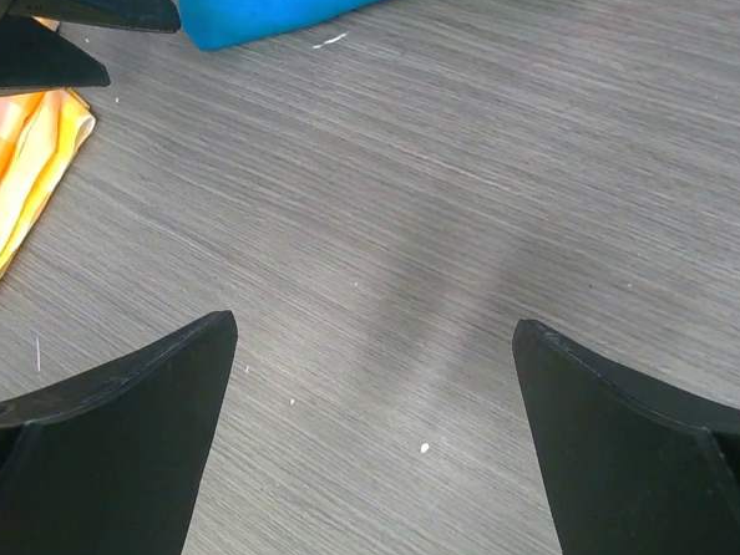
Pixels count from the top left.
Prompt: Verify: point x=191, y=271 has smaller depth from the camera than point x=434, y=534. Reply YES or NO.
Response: NO.

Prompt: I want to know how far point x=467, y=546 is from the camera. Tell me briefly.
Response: 9.9 inches.

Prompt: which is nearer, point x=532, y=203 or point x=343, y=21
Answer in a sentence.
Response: Point x=532, y=203 is in front.

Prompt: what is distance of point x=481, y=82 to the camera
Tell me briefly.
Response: 10.2 inches, roughly.

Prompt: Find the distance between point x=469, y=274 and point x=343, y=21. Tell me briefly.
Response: Around 6.6 inches, point to point.

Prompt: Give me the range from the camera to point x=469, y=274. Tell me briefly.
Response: Roughly 10.1 inches from the viewpoint.

